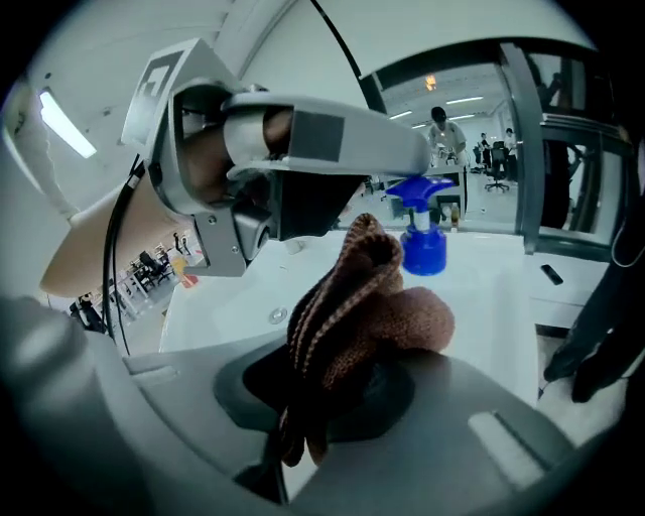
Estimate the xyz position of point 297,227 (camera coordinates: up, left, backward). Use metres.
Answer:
(0.022, 0.020, -0.129)

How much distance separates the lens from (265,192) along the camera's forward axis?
11.6 centimetres

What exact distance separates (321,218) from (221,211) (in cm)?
7.7

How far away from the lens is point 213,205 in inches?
3.47

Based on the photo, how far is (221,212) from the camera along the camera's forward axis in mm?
91

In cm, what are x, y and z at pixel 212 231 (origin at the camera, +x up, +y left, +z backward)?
(1.5, 7.9, -9.6)

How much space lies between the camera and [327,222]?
0.13m

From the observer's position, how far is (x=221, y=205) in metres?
0.09

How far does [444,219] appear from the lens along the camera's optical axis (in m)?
1.08

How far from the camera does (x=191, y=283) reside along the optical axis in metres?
0.56

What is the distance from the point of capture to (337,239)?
0.42m

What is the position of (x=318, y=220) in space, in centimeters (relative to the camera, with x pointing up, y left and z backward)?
(2.7, 0.2, -12.7)

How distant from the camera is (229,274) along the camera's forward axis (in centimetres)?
11.0
